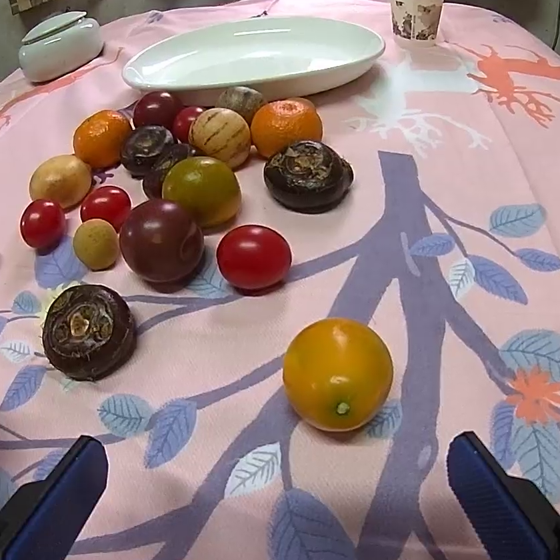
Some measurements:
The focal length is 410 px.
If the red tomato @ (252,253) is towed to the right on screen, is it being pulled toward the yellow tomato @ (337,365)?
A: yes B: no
A
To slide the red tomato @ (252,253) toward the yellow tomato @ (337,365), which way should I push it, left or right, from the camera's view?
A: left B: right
B
